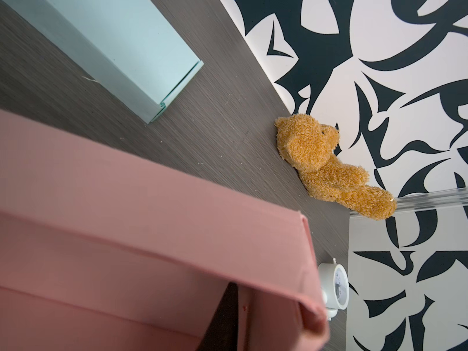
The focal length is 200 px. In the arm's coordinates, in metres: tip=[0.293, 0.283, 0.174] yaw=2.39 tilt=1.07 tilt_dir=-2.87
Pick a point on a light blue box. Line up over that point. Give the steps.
Light blue box: at (118, 38)
Where the gripper would land: (144, 274)
Offset right in the image ~ -0.079 m
Offset up in the image ~ 0.211 m
Image right, in the arm's axes = (cos(yaw), sin(yaw)) = (cos(2.39), sin(2.39)) = (-0.731, 0.683)
Image up, in the arm's axes = (-sin(yaw), cos(yaw)) = (-0.683, -0.731)
Move = offset right * image right + offset up * image up = -0.079 * (-0.731, 0.683) + 0.211 * (-0.683, -0.731) = (-0.086, -0.208) m
New position = tip + move = (0.293, 0.283) + (-0.086, -0.208) = (0.207, 0.075) m
Distance to move = sqrt((-0.086)**2 + (-0.208)**2) = 0.225 m
Already lined up (within 0.02 m)? 0.225 >= 0.02, so no
